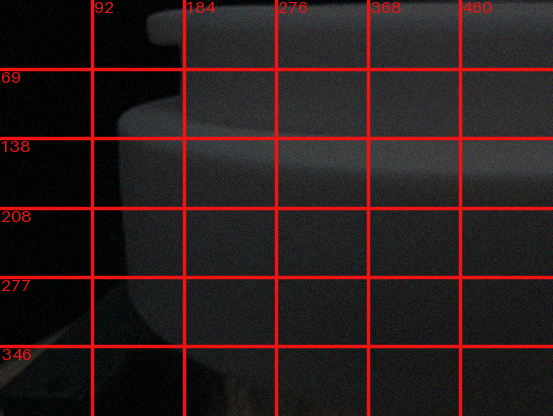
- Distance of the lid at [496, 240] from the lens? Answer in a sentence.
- The lid at [496, 240] sits 5 cm from the camera.
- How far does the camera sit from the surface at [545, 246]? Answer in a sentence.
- The surface at [545, 246] sits 4 cm from the camera.
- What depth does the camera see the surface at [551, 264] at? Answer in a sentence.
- The photo places the surface at [551, 264] at a depth of 5 cm.
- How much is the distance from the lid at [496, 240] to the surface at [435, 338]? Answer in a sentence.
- The lid at [496, 240] and the surface at [435, 338] sit about 1 cm from each other.
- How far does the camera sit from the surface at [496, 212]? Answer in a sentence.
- Looking through the camera, the surface at [496, 212] is about 5 cm away.
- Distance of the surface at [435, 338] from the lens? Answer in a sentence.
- Seen from the camera, the surface at [435, 338] lies at a depth of 5 cm.
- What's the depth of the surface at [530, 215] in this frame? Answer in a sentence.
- The surface at [530, 215] lies at roughly 4 cm from the camera.
